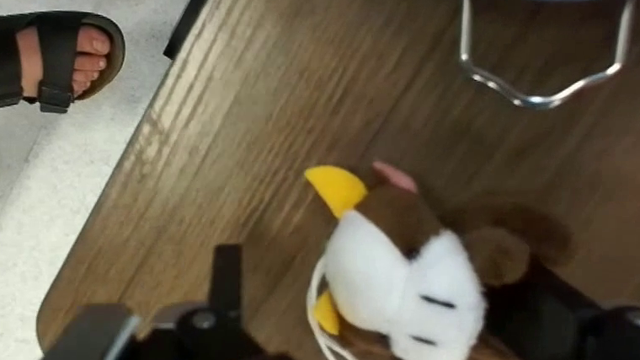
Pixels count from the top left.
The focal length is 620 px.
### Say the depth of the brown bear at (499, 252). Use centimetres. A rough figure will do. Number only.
15

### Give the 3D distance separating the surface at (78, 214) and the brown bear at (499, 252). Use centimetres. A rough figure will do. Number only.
87

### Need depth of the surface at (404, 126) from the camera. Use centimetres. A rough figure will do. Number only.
18

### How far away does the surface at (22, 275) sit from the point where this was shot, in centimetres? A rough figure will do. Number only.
94

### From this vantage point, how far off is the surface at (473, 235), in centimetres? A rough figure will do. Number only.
16

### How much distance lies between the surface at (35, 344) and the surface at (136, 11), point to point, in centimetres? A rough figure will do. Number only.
55

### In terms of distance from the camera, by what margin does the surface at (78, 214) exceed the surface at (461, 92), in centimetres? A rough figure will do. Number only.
74

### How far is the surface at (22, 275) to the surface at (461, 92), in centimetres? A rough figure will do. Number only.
93

